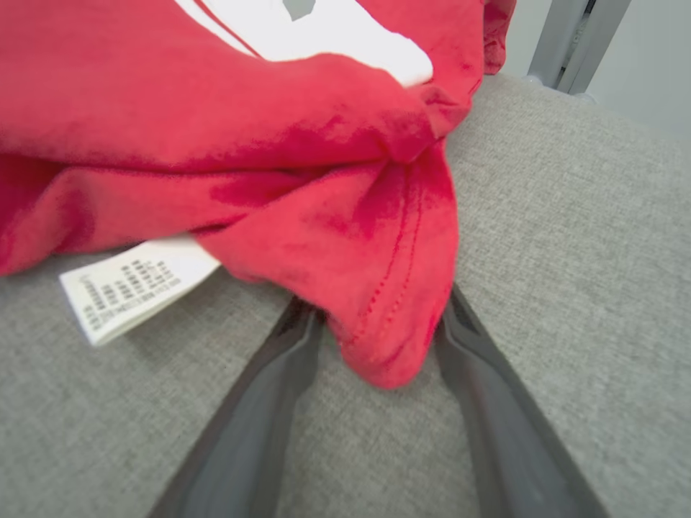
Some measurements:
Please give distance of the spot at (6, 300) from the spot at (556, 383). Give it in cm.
17.2 cm or so.
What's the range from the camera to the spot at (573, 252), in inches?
About 5.1 in from the camera.
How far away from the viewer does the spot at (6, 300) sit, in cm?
11.5 cm.
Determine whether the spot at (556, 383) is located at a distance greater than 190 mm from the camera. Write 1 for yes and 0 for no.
0
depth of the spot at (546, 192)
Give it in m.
Looks like 0.148 m.
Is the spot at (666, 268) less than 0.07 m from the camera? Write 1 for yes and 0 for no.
0
